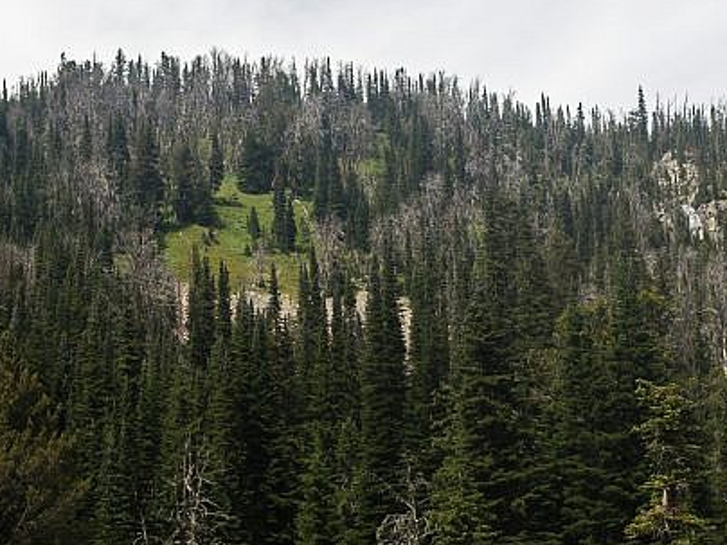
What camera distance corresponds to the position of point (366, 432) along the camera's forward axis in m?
72.4

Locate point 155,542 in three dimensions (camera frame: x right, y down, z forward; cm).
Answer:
(-1181, 1535, 6018)

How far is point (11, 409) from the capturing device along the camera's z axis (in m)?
52.5

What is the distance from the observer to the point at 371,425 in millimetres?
72791

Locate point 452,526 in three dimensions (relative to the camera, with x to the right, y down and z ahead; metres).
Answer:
(2.95, 8.57, 36.71)

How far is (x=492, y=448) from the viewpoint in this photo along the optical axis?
42953 millimetres

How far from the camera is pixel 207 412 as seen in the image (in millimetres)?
76043

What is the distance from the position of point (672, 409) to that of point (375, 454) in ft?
175

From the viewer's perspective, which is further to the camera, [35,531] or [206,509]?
[206,509]

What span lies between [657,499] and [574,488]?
31.8 m

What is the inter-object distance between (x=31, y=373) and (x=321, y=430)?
2143 cm

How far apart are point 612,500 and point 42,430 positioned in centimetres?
2668

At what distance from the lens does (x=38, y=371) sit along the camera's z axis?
74.8 meters

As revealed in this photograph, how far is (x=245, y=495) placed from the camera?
238 ft

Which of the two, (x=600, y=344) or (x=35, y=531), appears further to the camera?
(x=600, y=344)

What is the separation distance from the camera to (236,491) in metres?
71.8

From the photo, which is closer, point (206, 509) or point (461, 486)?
point (461, 486)

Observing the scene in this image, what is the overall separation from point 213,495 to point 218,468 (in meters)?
1.72

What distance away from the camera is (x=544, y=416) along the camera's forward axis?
173ft

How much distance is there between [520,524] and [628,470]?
685cm

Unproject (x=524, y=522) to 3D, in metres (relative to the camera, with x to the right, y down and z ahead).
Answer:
(6.28, 9.93, 43.44)
